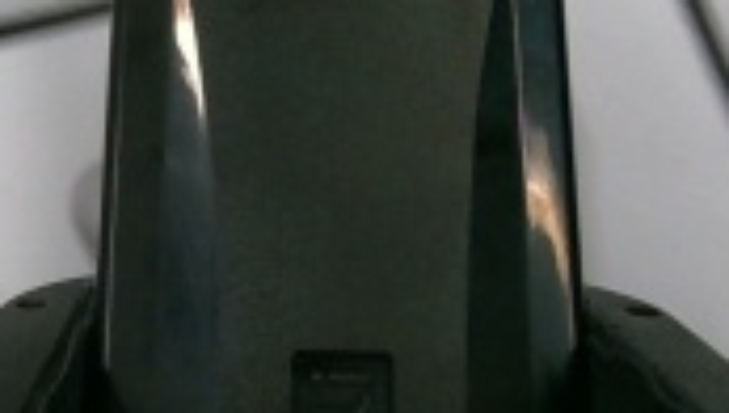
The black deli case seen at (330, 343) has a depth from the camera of 8.1 cm.
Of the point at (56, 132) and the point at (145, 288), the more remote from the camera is the point at (56, 132).
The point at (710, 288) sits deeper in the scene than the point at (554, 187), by 4.6 cm.
